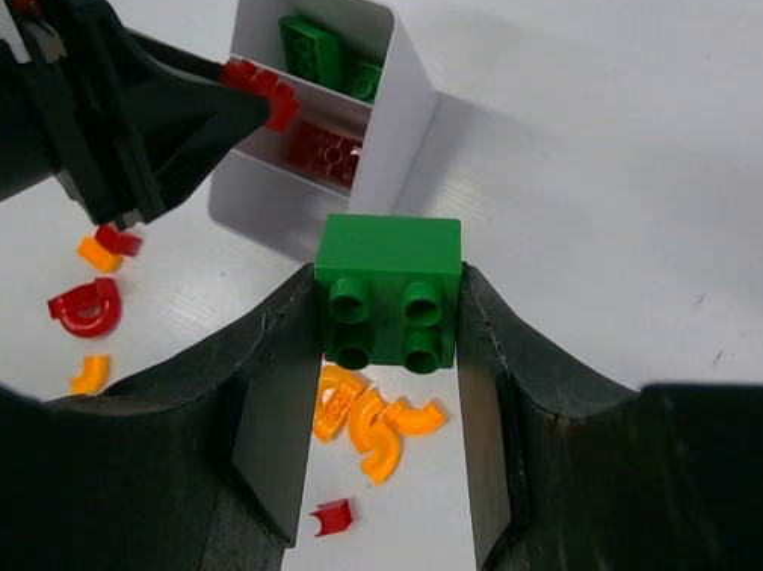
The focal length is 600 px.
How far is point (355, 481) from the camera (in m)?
0.407
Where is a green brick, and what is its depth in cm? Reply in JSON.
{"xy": [387, 269], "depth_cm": 12.4}
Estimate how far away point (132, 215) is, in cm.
24.7
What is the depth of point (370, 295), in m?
0.127
